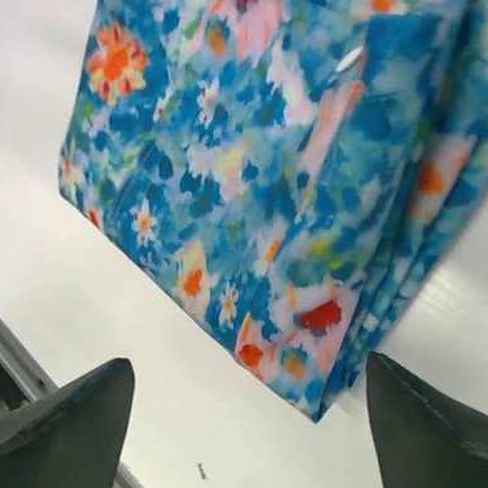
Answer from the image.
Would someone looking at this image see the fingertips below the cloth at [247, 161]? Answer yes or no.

yes

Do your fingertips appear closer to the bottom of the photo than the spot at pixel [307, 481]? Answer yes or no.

no

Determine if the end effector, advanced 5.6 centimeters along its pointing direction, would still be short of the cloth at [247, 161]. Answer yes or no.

yes

